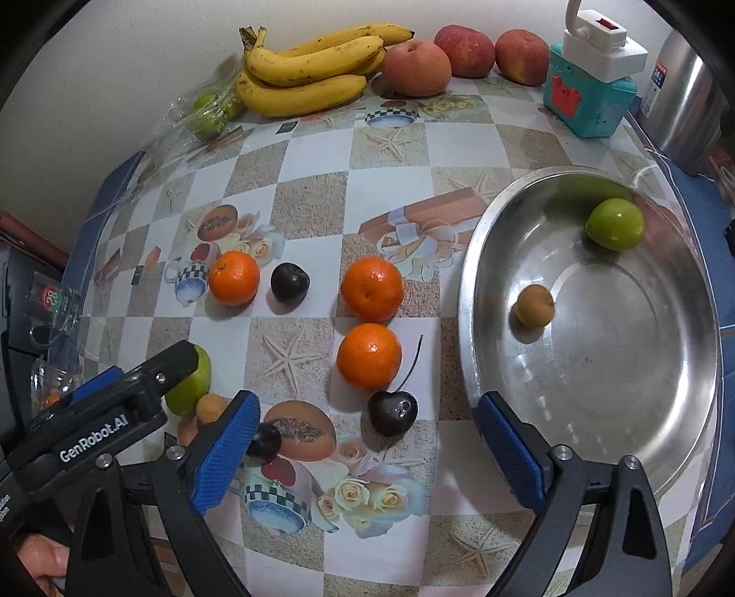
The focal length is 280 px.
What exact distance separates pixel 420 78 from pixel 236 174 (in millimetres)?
207

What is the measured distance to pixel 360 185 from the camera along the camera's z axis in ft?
0.663

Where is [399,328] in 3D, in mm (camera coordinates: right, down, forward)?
(20, 7, 170)

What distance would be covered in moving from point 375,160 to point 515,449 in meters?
0.219

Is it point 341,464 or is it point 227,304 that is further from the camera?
point 227,304

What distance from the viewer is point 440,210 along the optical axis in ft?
0.602

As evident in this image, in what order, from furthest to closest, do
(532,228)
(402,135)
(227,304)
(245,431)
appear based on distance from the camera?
(402,135) → (227,304) → (532,228) → (245,431)

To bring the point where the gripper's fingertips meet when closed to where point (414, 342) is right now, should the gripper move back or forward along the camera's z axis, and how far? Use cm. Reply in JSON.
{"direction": "forward", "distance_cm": 3.7}

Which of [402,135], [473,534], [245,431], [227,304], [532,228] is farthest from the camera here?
[402,135]

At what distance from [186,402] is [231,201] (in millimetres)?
186

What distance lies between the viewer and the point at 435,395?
0.155 meters

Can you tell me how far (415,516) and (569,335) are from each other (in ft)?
0.482

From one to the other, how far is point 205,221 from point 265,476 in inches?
9.30

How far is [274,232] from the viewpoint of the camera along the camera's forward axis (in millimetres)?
211

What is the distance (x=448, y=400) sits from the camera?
153 millimetres

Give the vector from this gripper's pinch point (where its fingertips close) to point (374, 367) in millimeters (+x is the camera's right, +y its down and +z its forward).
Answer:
(3, -12, 7)

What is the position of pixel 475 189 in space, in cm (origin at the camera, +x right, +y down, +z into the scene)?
(8.1, -9.3, 18.2)

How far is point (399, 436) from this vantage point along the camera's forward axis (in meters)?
0.153

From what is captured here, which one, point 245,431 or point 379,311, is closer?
point 245,431

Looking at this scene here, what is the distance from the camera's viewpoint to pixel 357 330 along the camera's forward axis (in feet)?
0.472

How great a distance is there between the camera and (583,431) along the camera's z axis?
0.126 metres

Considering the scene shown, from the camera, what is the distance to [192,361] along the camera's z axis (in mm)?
135

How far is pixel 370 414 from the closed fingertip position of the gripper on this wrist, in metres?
0.024

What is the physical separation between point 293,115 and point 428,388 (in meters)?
0.314

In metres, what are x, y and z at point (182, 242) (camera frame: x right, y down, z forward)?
(-0.190, -0.076, 0.240)

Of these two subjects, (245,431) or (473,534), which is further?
(473,534)

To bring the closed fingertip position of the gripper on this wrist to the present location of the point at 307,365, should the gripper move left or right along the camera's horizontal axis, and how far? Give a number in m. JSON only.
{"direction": "left", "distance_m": 0.039}
